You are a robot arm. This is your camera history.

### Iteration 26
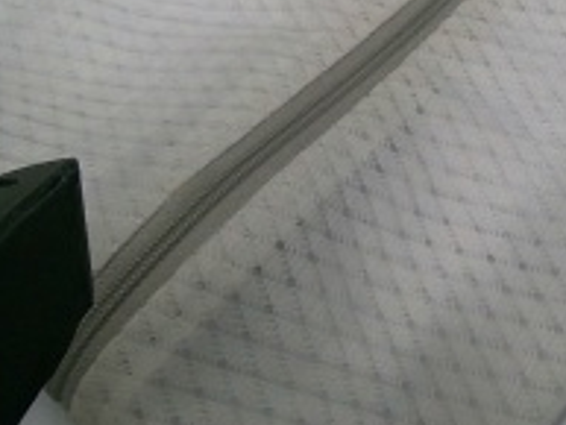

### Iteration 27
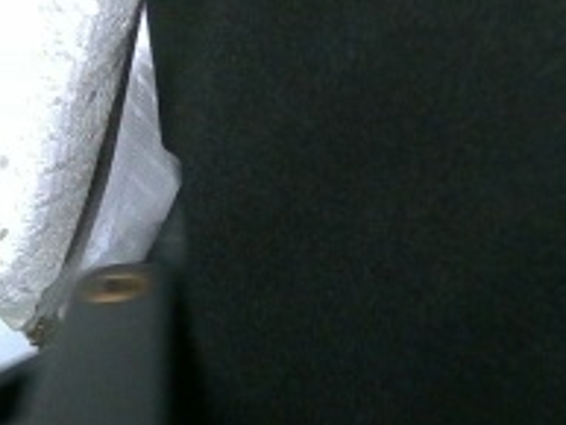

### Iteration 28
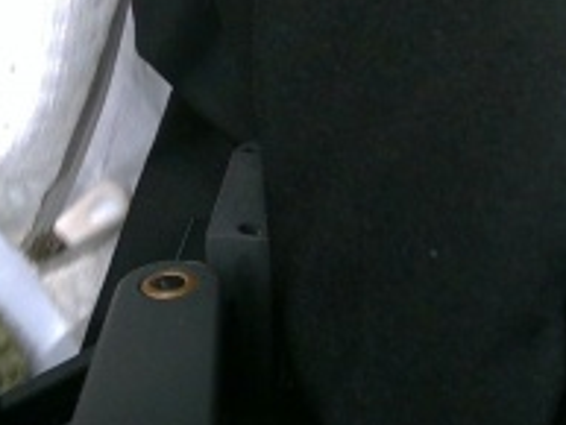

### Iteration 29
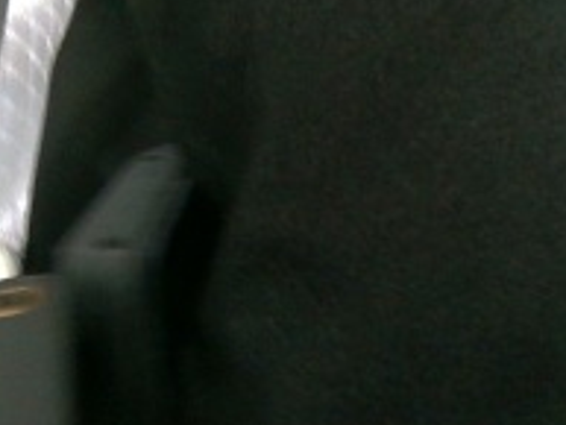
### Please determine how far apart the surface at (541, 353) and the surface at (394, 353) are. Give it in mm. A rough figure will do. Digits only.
13

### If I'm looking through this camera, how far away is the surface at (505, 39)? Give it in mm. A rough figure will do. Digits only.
58

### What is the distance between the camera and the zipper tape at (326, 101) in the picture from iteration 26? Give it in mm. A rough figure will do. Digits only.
162

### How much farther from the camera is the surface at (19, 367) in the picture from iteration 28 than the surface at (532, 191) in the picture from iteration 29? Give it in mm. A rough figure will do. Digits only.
103

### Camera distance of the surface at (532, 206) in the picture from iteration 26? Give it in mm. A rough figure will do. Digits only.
149

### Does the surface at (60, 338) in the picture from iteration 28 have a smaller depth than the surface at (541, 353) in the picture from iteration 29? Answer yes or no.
No.

